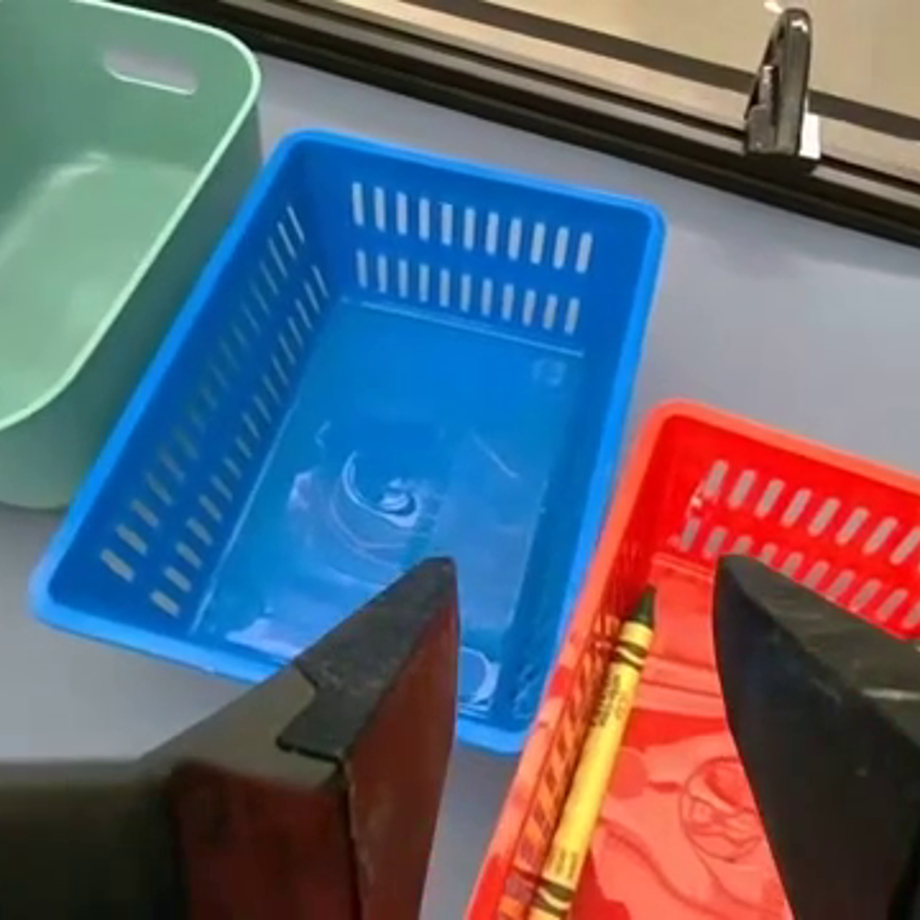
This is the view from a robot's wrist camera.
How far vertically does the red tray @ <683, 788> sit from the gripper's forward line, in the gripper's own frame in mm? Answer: down: 96
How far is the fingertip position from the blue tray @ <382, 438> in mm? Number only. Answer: 157
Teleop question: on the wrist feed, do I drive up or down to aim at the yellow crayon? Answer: down
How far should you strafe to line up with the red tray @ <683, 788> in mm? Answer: right: 31
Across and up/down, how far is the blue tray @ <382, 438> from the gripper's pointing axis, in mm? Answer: left: 52, down: 28
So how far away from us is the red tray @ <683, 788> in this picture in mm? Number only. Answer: 210
